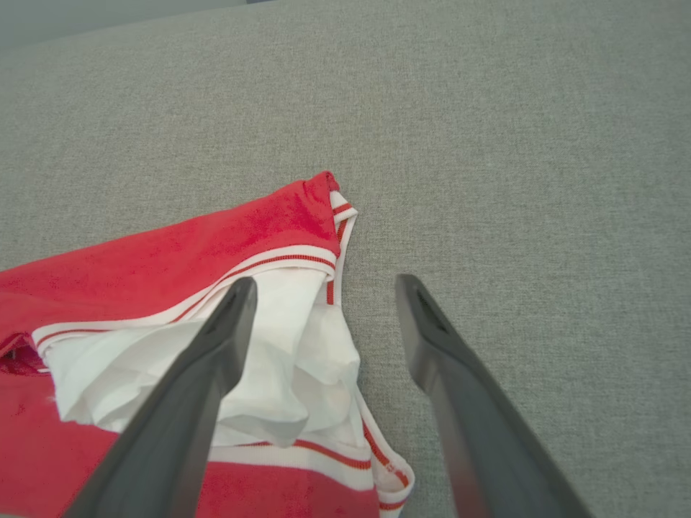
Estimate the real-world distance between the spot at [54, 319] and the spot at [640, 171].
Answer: 336 mm
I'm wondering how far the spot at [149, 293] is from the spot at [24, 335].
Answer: 74 mm
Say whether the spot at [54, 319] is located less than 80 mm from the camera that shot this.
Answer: no
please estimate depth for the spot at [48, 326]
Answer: 160 mm
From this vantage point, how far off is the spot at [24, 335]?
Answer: 181 mm
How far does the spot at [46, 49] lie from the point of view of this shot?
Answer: 325 mm
